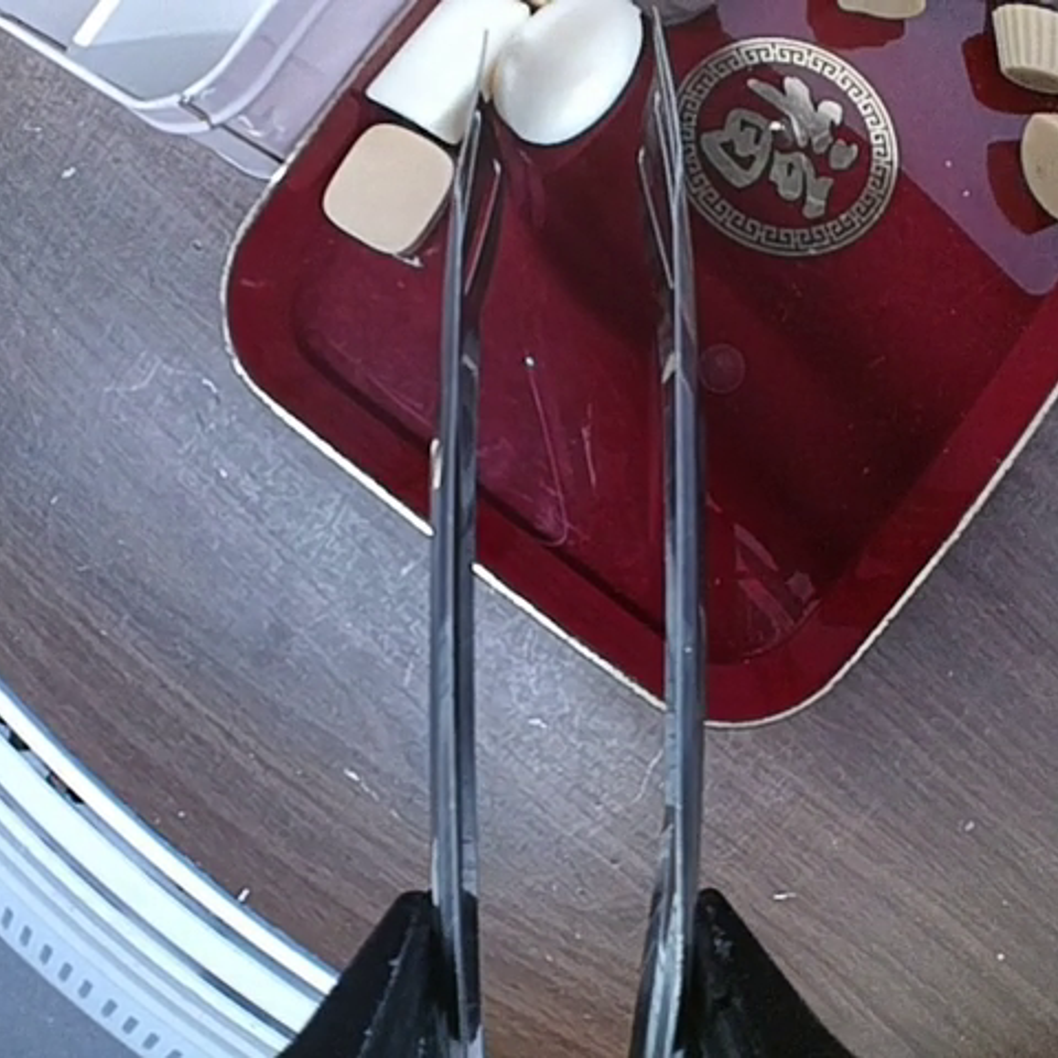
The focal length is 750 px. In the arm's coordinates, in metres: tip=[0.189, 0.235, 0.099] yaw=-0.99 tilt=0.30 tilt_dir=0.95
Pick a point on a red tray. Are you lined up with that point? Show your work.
Red tray: at (902, 325)
Spot straight below the gripper: (598, 693)
Offset right in the picture ≈ 0.073 m
Offset up in the picture ≈ 0.089 m
Picture right, in the arm's axes = (cos(yaw), sin(yaw)) = (cos(-0.99), sin(-0.99)) = (0.549, -0.836)
Picture up, in the arm's axes = (-sin(yaw), cos(yaw)) = (0.836, 0.549)
Move = offset right × picture right + offset up × picture up = 0.073 × (0.549, -0.836) + 0.089 × (0.836, 0.549) = (0.114, -0.012) m
Goal = tip + move = (0.189, 0.235) + (0.114, -0.012) = (0.303, 0.223) m
Distance to move = √(0.114² + (-0.012)²) = 0.115 m
Lined up (within 0.02 m)? 0.115 ≥ 0.02, so no
